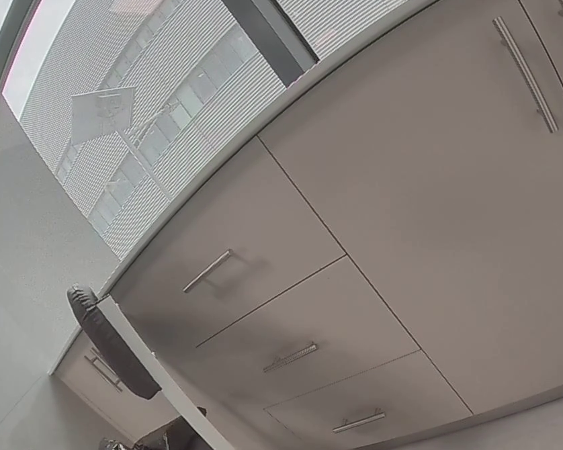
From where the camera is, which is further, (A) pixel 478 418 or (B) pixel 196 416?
(A) pixel 478 418

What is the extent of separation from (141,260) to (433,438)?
2.598ft

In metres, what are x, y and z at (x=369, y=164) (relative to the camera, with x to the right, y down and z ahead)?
(0.114, -0.083, 0.463)

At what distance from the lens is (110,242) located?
1.545 metres

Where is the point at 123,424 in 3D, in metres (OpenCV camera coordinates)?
(-0.626, 0.679, 1.155)

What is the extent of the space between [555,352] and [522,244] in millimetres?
236

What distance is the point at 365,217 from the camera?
0.493 metres

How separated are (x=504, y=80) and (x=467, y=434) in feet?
2.479

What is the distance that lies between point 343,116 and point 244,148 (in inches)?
5.99

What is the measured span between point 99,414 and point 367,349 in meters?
1.148

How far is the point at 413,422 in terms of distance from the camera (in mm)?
630

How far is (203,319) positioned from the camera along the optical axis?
71.4 cm

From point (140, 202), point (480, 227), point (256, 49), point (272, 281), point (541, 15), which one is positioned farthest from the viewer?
point (140, 202)

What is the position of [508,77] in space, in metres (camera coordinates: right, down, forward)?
(0.253, -0.190, 0.347)

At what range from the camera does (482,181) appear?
404 millimetres

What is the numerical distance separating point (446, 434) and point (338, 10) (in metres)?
1.117

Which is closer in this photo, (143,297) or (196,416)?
(196,416)

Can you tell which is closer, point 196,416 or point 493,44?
point 493,44

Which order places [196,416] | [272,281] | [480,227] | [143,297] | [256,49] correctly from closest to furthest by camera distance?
[480,227] → [196,416] → [272,281] → [143,297] → [256,49]

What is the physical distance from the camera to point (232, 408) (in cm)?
83.2

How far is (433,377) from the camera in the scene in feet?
1.834

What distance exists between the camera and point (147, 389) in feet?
1.567

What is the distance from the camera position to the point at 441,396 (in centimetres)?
57.1
